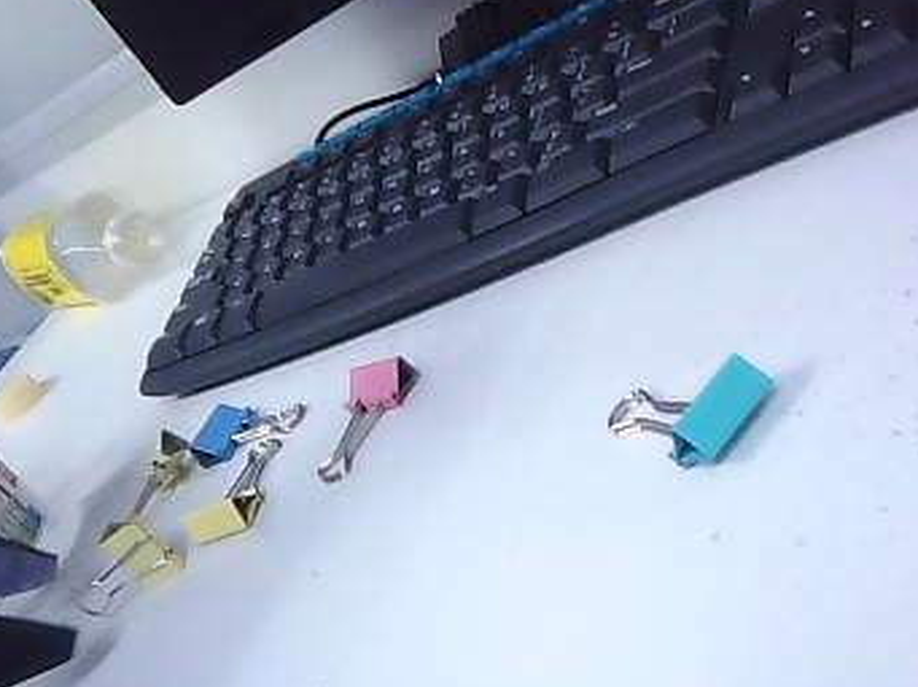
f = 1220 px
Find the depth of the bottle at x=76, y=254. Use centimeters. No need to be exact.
It's about 74cm away.
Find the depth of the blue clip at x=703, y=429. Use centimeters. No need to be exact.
It's about 28cm away.
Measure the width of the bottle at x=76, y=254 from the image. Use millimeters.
It measures about 67mm.
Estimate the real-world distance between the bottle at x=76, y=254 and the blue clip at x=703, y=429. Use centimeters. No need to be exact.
54cm
